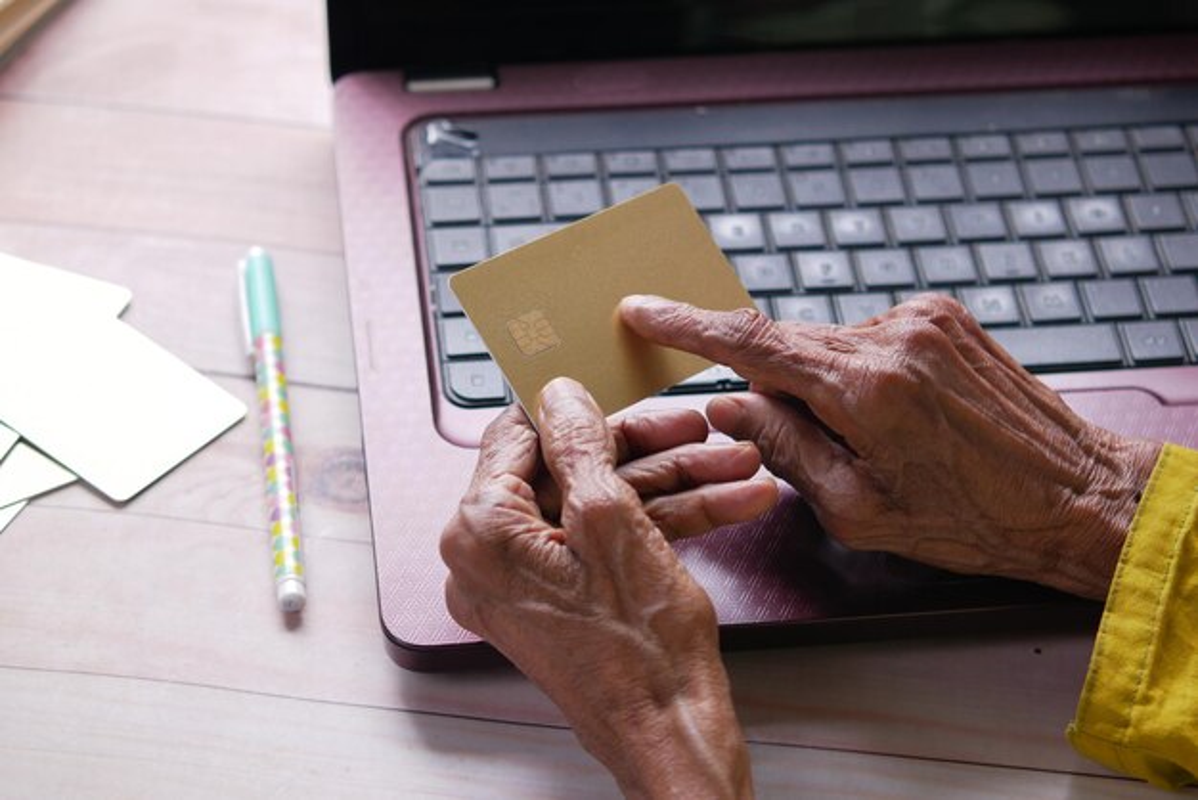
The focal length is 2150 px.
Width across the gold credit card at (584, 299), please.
About 9 centimetres, judging by the image.

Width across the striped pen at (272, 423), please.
About 1 centimetre, judging by the image.

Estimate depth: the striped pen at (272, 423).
That's 78 centimetres.

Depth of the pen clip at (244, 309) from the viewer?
Its depth is about 82 centimetres.

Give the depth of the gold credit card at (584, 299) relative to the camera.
73 centimetres or so.

